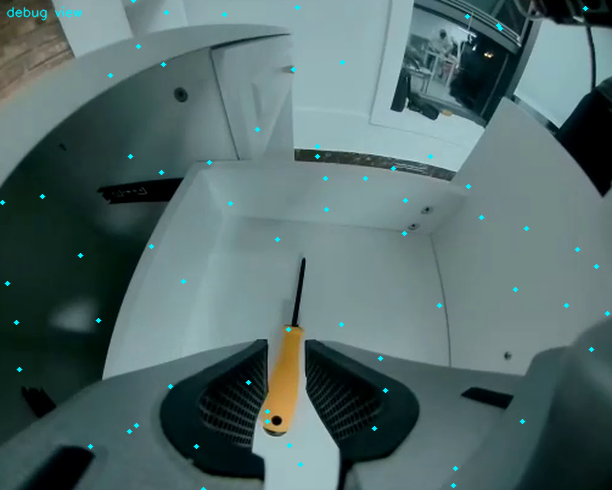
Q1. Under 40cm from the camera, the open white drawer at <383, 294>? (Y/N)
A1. Y

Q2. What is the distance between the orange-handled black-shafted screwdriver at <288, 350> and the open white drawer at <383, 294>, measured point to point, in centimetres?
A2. 12.0

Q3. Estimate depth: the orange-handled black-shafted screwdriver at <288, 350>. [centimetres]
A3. 15.7

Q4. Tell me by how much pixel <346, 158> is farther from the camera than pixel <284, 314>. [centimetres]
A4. 91.8

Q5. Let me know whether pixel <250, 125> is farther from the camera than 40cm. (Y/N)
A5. N

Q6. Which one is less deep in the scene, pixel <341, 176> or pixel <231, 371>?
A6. pixel <231, 371>

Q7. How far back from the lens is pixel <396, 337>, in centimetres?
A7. 18.0

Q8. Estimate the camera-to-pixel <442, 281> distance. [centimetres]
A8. 20.9

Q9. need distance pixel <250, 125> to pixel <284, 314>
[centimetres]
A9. 20.4

